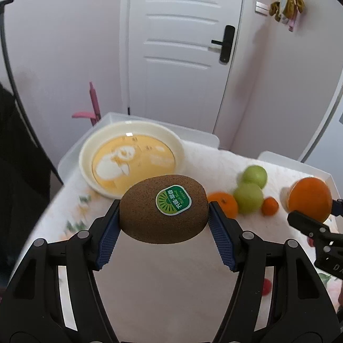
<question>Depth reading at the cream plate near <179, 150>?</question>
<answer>About 30.6 cm.</answer>
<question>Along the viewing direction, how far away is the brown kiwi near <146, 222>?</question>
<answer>Estimated at 8.3 cm.</answer>
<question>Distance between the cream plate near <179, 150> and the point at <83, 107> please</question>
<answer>Looks like 80.1 cm.</answer>
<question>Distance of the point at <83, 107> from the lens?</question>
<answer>About 80.2 cm from the camera.</answer>
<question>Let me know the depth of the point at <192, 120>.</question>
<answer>Close to 125.3 cm.</answer>
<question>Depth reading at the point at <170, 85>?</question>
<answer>Close to 107.1 cm.</answer>
